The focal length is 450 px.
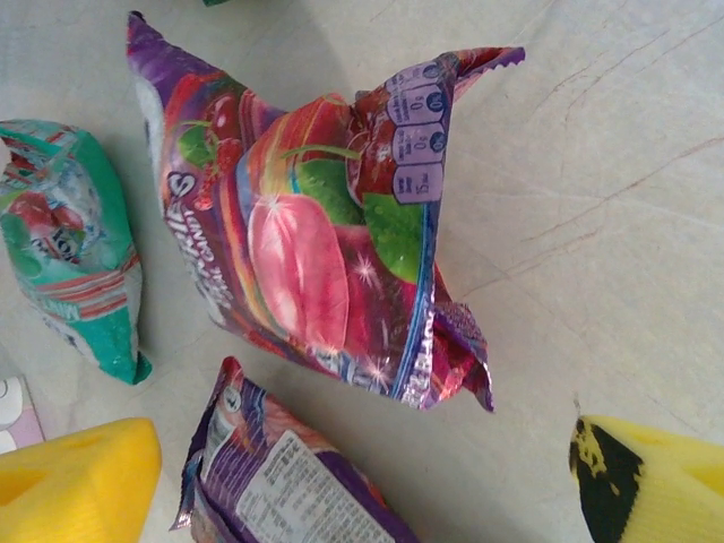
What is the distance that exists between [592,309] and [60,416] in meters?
0.395

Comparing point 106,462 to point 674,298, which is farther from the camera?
point 674,298

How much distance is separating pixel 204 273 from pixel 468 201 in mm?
93

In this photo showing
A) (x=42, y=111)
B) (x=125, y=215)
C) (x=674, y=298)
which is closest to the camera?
(x=674, y=298)

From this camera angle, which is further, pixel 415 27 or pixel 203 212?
pixel 415 27

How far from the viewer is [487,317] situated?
0.497 ft

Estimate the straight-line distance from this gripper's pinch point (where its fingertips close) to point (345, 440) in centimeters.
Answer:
10.6

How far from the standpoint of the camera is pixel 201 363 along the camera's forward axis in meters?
0.243

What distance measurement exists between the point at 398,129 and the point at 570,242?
0.233ft

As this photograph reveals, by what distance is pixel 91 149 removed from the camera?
23.9cm

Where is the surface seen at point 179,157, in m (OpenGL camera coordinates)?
(-0.052, 0.034, -0.130)

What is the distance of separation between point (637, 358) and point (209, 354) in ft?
0.641

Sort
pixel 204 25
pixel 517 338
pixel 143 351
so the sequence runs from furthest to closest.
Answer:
pixel 143 351, pixel 204 25, pixel 517 338

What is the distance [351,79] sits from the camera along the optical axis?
0.559 feet

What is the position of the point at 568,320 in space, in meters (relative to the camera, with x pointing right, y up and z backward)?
(0.066, -0.015, -0.137)

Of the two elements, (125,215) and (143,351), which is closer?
(125,215)

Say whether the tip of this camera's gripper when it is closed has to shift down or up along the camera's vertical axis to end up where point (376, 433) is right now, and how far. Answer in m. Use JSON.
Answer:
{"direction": "down", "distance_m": 0.031}

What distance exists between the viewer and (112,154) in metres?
0.268

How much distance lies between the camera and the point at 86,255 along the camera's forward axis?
0.757ft

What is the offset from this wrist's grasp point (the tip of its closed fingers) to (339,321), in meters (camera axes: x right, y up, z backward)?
(-0.006, 0.022, -0.027)

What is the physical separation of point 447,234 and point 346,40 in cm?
8.5

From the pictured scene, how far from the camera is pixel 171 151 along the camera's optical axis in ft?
0.430

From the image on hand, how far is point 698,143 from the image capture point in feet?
0.377

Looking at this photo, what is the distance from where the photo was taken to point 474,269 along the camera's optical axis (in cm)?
15.2

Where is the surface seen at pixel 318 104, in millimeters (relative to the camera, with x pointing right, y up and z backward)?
(-9, 40, -105)

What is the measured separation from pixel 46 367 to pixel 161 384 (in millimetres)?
162

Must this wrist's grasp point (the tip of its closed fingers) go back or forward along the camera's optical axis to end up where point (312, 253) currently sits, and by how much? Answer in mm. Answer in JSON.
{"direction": "forward", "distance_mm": 21}
